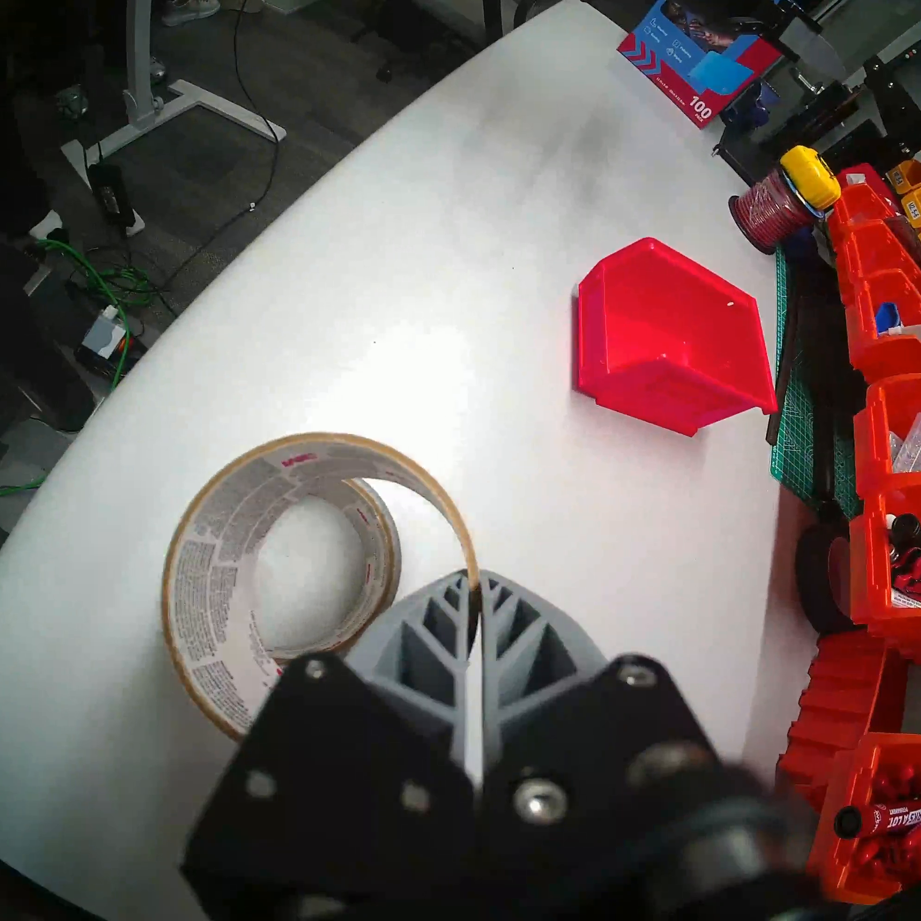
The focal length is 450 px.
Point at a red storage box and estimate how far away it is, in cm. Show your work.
Location: (653, 295)
Edge pixels: (643, 239), (684, 433)
Span in the image = sqrt((684 - 643)^2 + (433 - 239)^2) = 198 px
Actual span ≈ 15.6 cm
Distance from the camera = focal length * actual span / span in the image = 450 * 15.6 / 198 = 35.5 cm
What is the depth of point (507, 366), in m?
0.318
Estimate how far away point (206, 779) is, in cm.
17.8
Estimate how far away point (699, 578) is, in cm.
33.8
